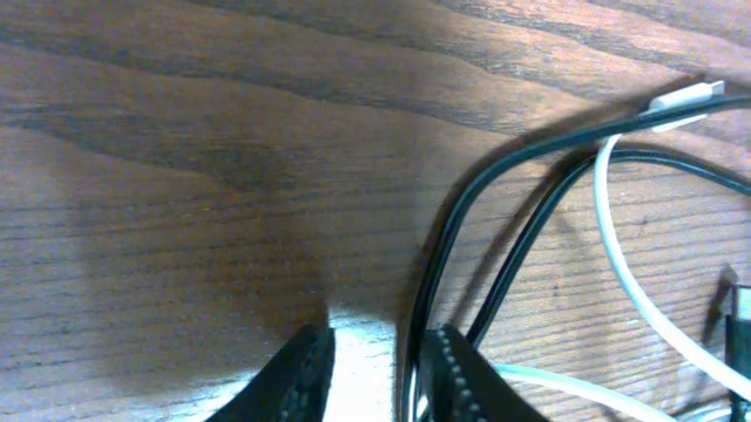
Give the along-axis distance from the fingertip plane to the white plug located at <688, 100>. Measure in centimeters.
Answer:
Around 5.0 centimeters forward.
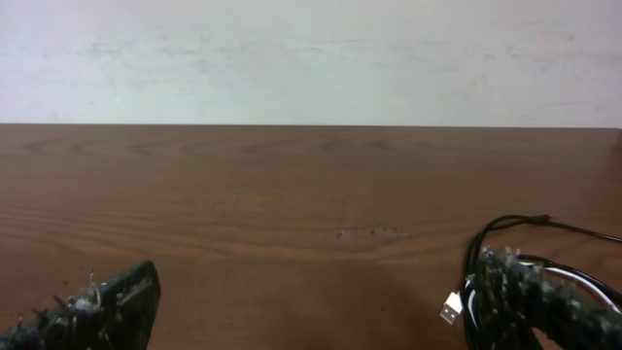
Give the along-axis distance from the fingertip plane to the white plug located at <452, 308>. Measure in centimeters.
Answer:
Around 12.7 centimeters forward.
